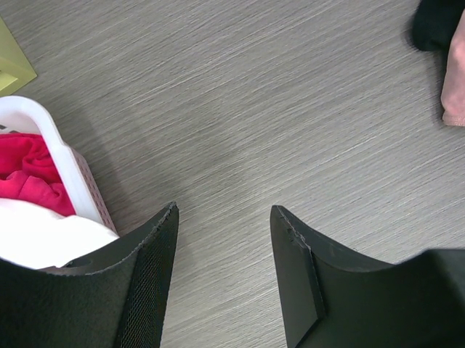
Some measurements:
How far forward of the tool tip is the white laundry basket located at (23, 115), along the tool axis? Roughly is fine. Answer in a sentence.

The fingertips would draw even with the white laundry basket located at (23, 115) after a forward move of 11 cm.

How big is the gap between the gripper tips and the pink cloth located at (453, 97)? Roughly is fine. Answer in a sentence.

Measured from the fingertips, the pink cloth located at (453, 97) is 31 cm away.

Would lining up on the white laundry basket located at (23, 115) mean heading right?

No

